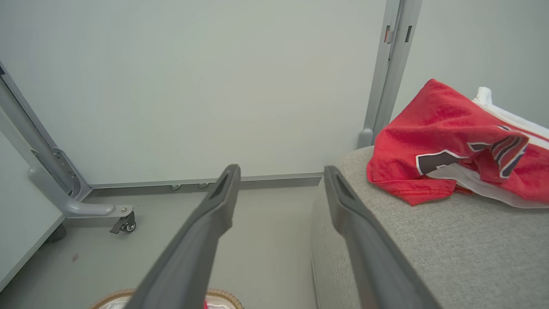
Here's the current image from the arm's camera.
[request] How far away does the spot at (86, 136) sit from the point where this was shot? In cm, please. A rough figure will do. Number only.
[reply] 62
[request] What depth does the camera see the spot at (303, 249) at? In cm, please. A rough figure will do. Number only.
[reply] 57
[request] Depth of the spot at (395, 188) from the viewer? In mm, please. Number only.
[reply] 250
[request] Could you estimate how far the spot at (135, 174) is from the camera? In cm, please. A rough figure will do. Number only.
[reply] 71
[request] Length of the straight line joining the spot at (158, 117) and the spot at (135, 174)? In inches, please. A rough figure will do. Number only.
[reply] 10
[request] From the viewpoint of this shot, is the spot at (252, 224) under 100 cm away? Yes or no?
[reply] yes
